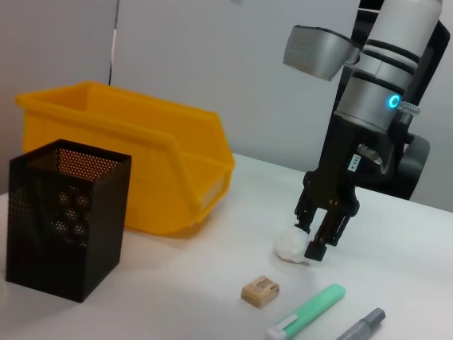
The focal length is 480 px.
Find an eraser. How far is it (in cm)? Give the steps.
Position in the image: (263, 290)
Endpoints: (252, 282), (268, 302)
Size in pixels = √((268 - 252)² + (302 - 282)²) = 26 px
True size ≈ 2.3 cm
Distance = focal length · true size / size in pixels = 480 · 2.3 / 26 = 42.5 cm
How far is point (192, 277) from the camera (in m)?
0.462
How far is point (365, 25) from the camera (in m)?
1.724
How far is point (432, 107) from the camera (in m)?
2.044
